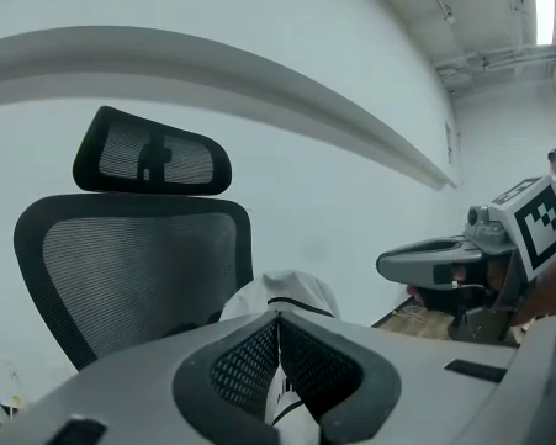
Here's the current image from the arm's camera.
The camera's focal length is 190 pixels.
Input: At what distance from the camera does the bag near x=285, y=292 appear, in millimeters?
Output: 289 millimeters
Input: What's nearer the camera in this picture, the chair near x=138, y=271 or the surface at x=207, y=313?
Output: The chair near x=138, y=271
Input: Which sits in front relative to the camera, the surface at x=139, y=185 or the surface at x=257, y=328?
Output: The surface at x=257, y=328
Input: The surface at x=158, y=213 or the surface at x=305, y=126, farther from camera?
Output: The surface at x=305, y=126
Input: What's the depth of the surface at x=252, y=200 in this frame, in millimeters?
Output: 639 millimeters
